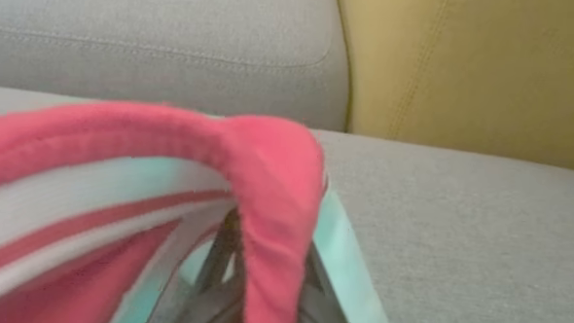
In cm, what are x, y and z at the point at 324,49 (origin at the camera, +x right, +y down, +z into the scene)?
(4.0, -12.3, 53.4)

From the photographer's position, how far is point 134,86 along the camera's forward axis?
47.4 centimetres

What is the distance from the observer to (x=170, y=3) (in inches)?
19.62

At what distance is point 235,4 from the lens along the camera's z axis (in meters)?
0.52

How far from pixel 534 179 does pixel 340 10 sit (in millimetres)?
381

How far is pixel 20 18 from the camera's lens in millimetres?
459

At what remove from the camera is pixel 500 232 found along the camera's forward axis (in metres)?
0.30

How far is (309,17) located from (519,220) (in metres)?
0.34

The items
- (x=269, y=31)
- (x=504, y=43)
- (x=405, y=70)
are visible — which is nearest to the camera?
(x=504, y=43)

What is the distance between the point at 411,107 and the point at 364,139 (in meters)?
0.11

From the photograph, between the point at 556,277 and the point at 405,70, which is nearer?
the point at 556,277

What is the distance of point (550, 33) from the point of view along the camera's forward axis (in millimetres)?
394

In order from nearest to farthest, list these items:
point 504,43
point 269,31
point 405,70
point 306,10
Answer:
point 504,43 → point 405,70 → point 269,31 → point 306,10

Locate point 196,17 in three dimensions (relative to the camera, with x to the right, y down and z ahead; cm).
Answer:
(-9.4, -14.9, 49.3)

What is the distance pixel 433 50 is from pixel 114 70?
0.986 feet

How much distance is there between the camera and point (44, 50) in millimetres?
459

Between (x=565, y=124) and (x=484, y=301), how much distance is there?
0.886ft

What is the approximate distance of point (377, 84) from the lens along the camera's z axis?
49.7 cm

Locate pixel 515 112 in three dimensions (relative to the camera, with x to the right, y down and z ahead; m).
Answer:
(0.203, -0.044, 0.442)

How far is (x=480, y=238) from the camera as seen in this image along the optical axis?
289 millimetres

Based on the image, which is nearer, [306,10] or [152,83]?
[152,83]

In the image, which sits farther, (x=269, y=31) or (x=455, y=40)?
(x=269, y=31)

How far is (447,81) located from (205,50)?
0.757 feet
